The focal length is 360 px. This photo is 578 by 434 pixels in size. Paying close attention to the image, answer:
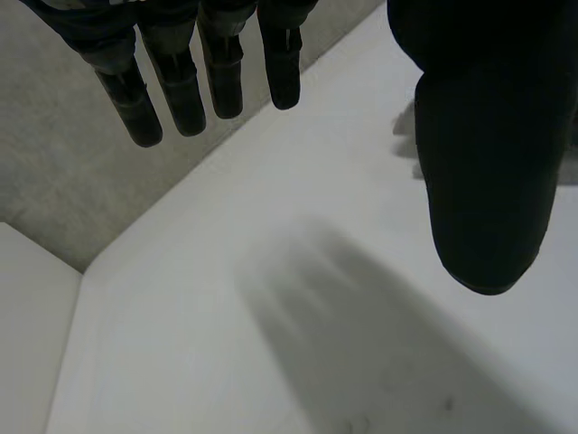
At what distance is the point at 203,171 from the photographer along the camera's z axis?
0.625 m

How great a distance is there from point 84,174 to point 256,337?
0.499 metres

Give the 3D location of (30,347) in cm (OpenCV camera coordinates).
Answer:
(-31.2, 15.3, 42.2)

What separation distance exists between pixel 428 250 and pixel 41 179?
62.1 centimetres

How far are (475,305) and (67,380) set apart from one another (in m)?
0.436

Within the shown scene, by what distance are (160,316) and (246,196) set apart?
17.4cm

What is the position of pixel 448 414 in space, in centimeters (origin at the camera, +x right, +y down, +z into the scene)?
(7.3, 8.9, 16.1)

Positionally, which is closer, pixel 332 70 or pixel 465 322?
pixel 465 322

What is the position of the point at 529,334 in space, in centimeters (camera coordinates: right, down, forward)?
(11.3, 5.4, 16.5)

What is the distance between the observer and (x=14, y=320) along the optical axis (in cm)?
43.5

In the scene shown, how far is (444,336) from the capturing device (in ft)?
0.615

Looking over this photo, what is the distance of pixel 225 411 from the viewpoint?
23.8cm

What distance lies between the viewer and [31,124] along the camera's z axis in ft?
1.813

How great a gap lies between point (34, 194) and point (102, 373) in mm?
379

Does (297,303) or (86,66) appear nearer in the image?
(297,303)

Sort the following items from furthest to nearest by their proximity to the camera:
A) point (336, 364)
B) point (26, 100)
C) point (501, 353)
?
point (26, 100) > point (336, 364) > point (501, 353)

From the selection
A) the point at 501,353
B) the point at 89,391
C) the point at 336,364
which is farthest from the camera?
the point at 89,391

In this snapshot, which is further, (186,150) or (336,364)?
(186,150)

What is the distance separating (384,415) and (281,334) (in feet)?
0.323

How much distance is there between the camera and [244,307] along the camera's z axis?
305 mm

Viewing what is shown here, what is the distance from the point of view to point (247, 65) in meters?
0.645

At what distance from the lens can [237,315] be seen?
303 mm

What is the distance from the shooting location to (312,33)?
66.8cm
